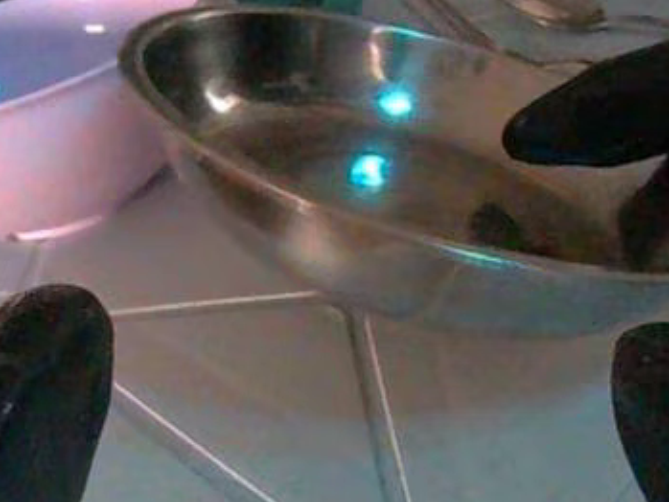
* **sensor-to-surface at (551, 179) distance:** 24 cm
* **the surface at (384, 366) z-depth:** 19 cm
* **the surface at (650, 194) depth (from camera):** 22 cm
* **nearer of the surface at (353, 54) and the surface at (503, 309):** the surface at (503, 309)
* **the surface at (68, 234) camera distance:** 27 cm
